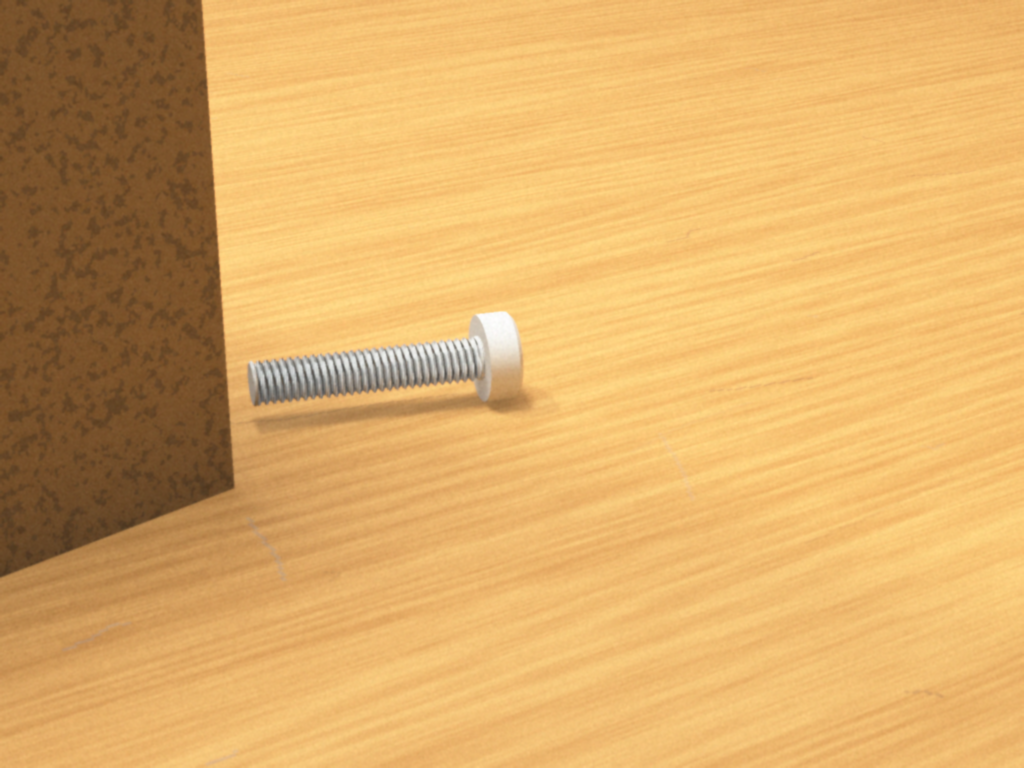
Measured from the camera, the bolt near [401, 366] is 35.9 cm away.
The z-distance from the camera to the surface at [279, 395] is 35.5 cm.
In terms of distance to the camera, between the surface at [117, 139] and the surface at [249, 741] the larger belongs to the surface at [117, 139].
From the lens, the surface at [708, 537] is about 31.5 cm away.
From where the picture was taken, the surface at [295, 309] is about 41.5 cm away.
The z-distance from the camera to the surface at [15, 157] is 29.0 cm.
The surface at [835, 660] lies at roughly 27.9 cm from the camera.
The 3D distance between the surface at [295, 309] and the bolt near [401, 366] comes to 6.1 cm.
